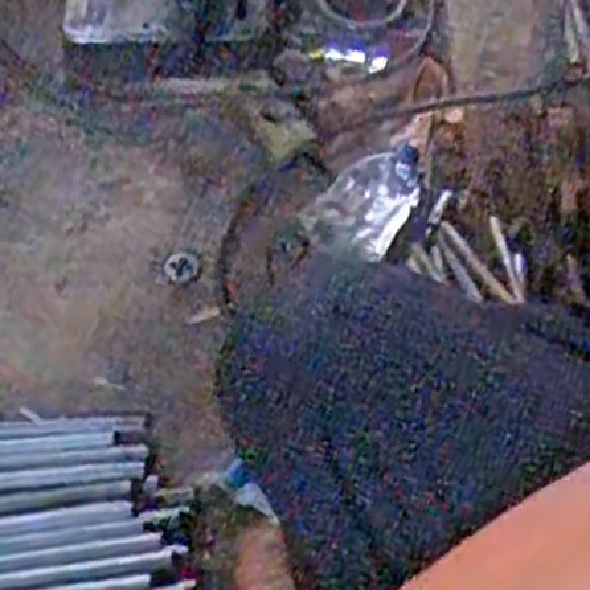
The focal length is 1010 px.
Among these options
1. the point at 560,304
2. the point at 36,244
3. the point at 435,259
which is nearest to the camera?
the point at 560,304

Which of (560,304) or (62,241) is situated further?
(62,241)

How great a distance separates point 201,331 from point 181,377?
0.191 ft

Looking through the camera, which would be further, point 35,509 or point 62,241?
point 62,241

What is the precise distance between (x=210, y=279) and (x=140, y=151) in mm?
185

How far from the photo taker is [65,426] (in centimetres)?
96.1

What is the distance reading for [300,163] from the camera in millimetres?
1120

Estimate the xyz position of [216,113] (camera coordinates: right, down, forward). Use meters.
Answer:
(-0.089, -0.207, 1.154)

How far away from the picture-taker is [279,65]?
1.230 m

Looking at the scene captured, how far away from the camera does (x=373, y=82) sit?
1226mm

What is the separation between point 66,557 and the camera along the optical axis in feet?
2.762

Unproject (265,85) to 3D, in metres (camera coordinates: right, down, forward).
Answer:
(-0.035, -0.246, 1.185)

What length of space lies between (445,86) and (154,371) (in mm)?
512

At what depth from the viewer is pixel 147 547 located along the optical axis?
84.8cm

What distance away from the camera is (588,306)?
847 millimetres

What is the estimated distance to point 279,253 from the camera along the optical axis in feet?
3.471

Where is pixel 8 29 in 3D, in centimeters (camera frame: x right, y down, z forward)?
(-36.5, -33.8, 130.3)

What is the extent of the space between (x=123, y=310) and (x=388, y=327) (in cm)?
27.6

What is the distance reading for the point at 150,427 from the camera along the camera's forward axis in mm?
961

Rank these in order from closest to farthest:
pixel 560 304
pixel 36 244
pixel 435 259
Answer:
pixel 560 304
pixel 435 259
pixel 36 244

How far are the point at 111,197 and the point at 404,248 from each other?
0.334 meters

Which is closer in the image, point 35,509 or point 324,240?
point 35,509

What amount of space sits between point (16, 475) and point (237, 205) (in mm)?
365
